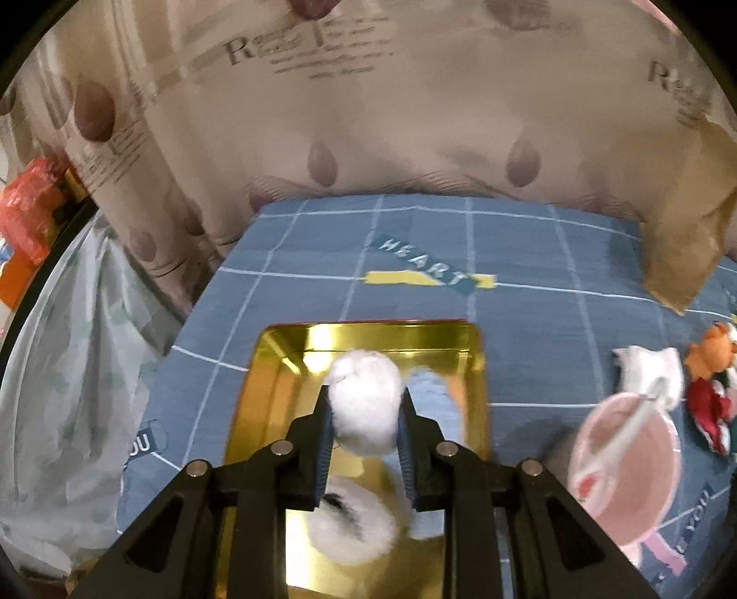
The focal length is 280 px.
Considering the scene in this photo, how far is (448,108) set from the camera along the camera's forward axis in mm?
263

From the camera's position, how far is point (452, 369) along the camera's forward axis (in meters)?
0.223

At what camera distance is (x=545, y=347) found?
21.7 cm

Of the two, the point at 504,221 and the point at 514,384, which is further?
the point at 504,221

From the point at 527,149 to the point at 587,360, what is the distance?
0.273 meters

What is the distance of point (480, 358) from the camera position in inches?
6.97

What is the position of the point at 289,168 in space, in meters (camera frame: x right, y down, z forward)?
(-0.114, -0.231, 0.385)

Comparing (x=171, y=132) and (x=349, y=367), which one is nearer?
(x=349, y=367)

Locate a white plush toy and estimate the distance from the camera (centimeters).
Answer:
[364, 399], 10.8 centimeters

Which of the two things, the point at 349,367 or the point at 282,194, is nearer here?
the point at 349,367

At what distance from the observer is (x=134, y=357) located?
490 mm

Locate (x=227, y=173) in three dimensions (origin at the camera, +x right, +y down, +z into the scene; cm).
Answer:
(-22.9, -24.1, 39.1)

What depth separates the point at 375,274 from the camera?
1.004 feet

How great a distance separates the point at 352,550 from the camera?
4.82 inches

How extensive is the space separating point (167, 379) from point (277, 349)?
15.8cm

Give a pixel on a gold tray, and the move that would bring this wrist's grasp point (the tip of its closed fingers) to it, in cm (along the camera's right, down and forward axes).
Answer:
[277, 369], offset (-7.7, 1.2, 11.2)

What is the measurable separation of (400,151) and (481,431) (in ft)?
1.119

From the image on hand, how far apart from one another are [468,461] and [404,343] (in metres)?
0.163

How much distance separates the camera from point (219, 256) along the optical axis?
61.0 cm
